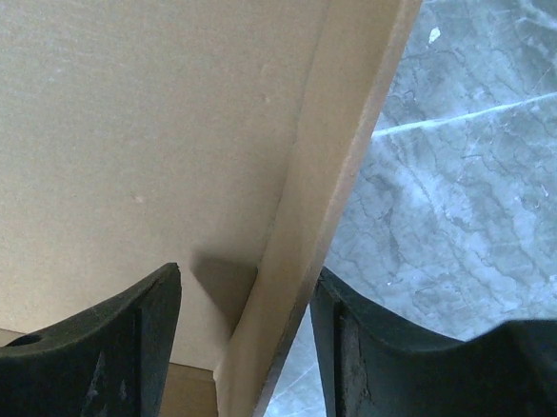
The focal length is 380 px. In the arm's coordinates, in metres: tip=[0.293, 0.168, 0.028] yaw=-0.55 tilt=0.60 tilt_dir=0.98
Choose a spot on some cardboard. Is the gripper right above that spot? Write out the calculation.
Cardboard: at (134, 135)
Where the gripper would land: (251, 254)
Offset right in the picture ≈ -0.045 m
Offset up in the picture ≈ 0.051 m
Picture right, in the arm's axes = (cos(yaw), sin(yaw)) = (cos(-0.55), sin(-0.55)) = (0.853, -0.523)
Picture up, in the arm's axes = (-sin(yaw), cos(yaw)) = (0.523, 0.853)
Move = offset right × picture right + offset up × picture up = -0.045 × (0.853, -0.523) + 0.051 × (0.523, 0.853) = (-0.012, 0.067) m
New position = tip + move = (0.293, 0.168) + (-0.012, 0.067) = (0.281, 0.235) m
Distance to move = √((-0.012)² + 0.067²) = 0.068 m
Lined up (within 0.02 m)? 0.068 ≥ 0.02, so no
